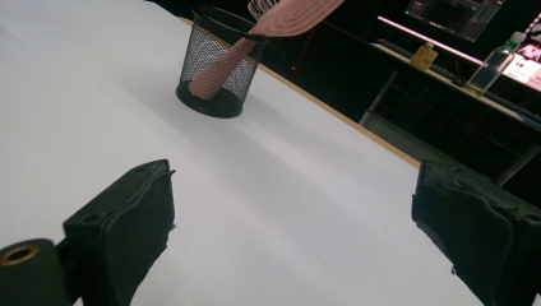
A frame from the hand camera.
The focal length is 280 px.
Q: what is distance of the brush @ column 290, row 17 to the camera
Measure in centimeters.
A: 25.8
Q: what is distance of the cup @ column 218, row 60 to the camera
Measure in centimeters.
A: 28.6
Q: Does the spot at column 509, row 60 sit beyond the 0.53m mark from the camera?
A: Yes.
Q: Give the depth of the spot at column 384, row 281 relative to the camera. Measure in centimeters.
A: 21.6
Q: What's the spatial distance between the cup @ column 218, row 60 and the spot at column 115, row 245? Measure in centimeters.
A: 25.5
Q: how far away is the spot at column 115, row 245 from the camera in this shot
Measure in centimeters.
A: 6.0
